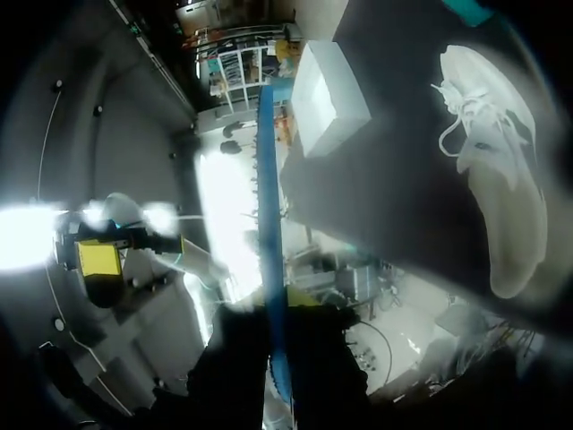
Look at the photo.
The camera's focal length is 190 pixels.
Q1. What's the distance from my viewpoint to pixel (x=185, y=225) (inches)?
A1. It's about 174.7 inches away.

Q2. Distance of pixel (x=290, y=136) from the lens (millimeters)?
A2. I'd estimate 4561 millimeters.

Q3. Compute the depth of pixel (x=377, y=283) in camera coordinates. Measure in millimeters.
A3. Close to 1786 millimeters.

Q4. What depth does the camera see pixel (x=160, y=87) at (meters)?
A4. The camera is 2.722 meters from pixel (x=160, y=87).

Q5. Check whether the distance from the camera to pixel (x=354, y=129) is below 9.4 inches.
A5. No.

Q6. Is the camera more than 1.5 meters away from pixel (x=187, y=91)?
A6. Yes.

